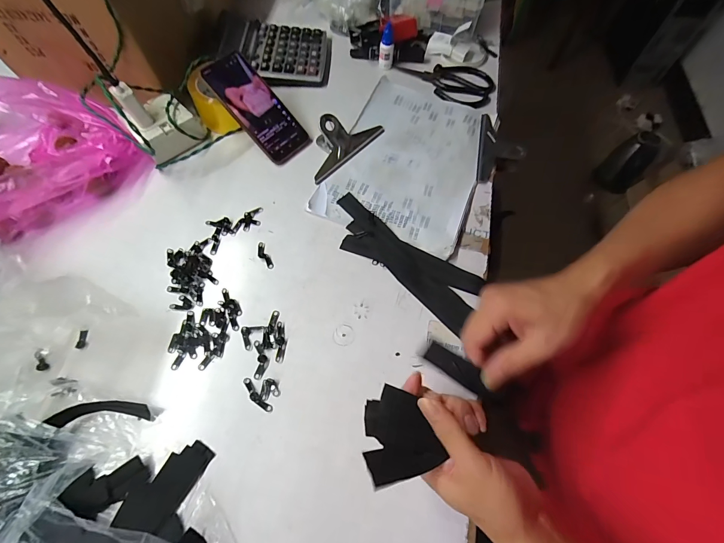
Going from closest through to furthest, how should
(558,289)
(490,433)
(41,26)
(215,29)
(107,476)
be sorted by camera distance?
(558,289) → (107,476) → (490,433) → (41,26) → (215,29)

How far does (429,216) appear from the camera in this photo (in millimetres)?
465

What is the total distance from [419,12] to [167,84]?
0.515m

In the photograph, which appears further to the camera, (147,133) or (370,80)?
(370,80)

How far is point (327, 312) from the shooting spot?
0.410 metres

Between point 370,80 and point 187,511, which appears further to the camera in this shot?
point 370,80

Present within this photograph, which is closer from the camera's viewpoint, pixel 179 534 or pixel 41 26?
pixel 179 534

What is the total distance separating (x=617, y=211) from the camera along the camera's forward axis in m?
1.520

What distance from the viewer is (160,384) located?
0.373 m

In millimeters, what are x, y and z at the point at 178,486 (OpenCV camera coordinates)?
(-179, 210, 328)

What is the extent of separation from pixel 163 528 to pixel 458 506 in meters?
0.268

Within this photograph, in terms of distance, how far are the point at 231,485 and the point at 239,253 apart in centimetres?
26.4

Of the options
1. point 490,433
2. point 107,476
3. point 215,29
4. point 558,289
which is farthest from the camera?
point 215,29

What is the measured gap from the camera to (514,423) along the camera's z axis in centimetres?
40.5

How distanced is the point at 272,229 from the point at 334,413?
25.4cm

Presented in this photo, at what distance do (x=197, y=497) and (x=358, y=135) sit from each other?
50.0cm

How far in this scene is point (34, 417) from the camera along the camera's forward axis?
343mm

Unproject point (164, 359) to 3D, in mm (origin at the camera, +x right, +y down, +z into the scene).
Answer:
(-228, 101, 386)

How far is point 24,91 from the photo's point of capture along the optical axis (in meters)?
0.489

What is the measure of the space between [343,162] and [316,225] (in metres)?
0.110

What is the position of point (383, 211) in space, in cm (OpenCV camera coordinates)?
(3.1, -8.4, 47.2)

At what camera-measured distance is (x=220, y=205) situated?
480 millimetres

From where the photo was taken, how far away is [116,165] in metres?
0.480
